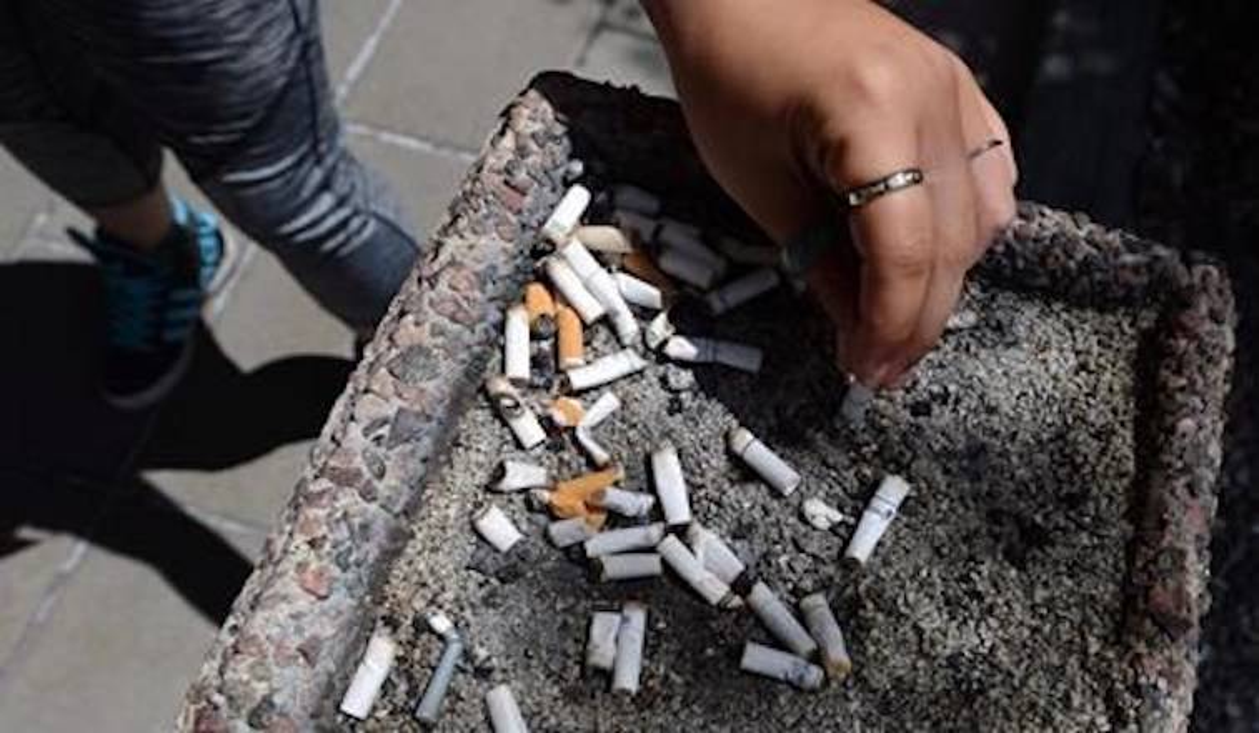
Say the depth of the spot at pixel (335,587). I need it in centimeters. Around 73.0 cm.
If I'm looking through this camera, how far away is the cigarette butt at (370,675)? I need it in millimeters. Around 732 mm.
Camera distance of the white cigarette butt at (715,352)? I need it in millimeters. Around 797 mm.
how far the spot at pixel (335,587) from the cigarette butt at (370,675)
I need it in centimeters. Around 2.8 cm.
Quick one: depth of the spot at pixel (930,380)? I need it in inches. Around 31.4 in.
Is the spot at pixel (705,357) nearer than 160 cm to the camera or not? Yes.
